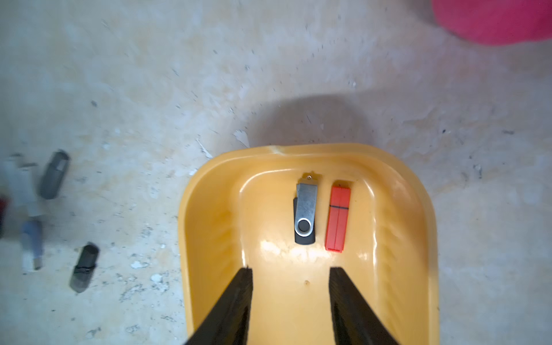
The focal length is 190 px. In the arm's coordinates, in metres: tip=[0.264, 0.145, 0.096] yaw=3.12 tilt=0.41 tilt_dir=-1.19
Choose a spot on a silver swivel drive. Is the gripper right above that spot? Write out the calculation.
Silver swivel drive: at (305, 212)
Going straight down, the gripper lands at: (298, 222)
Error right in the picture ≈ 0.006 m
Error up in the picture ≈ 0.009 m
Picture right, in the arm's axes = (cos(yaw), sin(yaw)) = (cos(3.12), sin(3.12)) = (-1.000, 0.022)
Picture up, in the arm's axes = (-sin(yaw), cos(yaw)) = (-0.022, -1.000)
Move = error right * picture right + error up * picture up = 0.006 * (-1.000, 0.022) + 0.009 * (-0.022, -1.000) = (-0.006, -0.009) m
Target = tip + move = (0.264, 0.145) + (-0.006, -0.009) = (0.258, 0.136) m
Length of the move = sqrt((-0.006)^2 + (-0.009)^2) = 0.011 m
Lined up (within 0.02 m)? 0.011 < 0.02, so yes
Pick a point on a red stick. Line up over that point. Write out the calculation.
Red stick: at (338, 219)
Going straight down, the gripper lands at: (298, 222)
Error right in the picture ≈ 0.035 m
Error up in the picture ≈ 0.004 m
Picture right, in the arm's axes = (cos(yaw), sin(yaw)) = (cos(3.12), sin(3.12)) = (-1.000, 0.022)
Picture up, in the arm's axes = (-sin(yaw), cos(yaw)) = (-0.022, -1.000)
Move = error right * picture right + error up * picture up = 0.035 * (-1.000, 0.022) + 0.004 * (-0.022, -1.000) = (-0.035, -0.003) m
Target = tip + move = (0.264, 0.145) + (-0.035, -0.003) = (0.229, 0.142) m
Length of the move = sqrt((-0.035)^2 + (-0.003)^2) = 0.035 m
Lined up already (within 0.02 m)? 0.035 >= 0.02, so no
